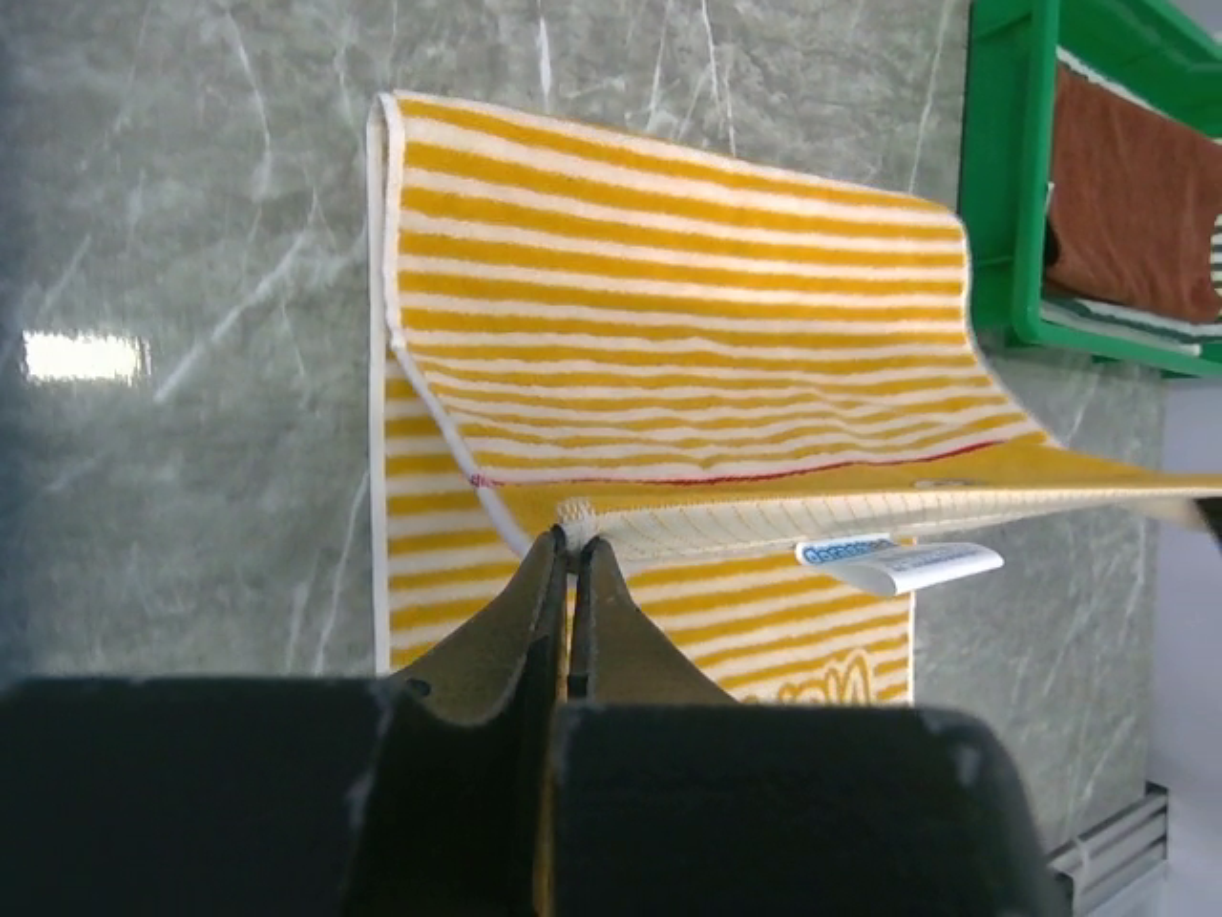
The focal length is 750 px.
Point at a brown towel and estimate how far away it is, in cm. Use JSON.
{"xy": [1135, 211], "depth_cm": 54.5}
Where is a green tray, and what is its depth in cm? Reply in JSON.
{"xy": [1138, 42], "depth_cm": 53.8}
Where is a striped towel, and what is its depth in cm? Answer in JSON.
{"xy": [684, 354], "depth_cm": 37.1}
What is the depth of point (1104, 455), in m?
0.62
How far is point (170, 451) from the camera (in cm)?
26.4
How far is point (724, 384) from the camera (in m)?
0.38
